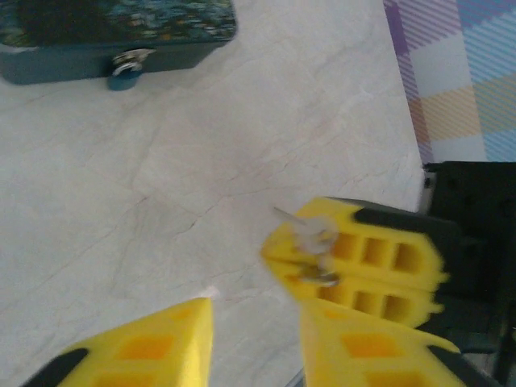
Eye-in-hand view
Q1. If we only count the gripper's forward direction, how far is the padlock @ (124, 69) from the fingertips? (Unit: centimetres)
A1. approx. 20 cm

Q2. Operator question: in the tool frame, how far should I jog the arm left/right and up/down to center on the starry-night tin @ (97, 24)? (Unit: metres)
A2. 0.10 m to the left; 0.08 m up

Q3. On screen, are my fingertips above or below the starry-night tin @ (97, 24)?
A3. below

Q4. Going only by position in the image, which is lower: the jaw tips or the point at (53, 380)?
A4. the point at (53, 380)

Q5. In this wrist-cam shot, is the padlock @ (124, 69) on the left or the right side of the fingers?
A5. left

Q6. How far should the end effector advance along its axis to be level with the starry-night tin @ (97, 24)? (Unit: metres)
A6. approx. 0.16 m

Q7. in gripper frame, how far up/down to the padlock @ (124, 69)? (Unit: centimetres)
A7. 5 cm up

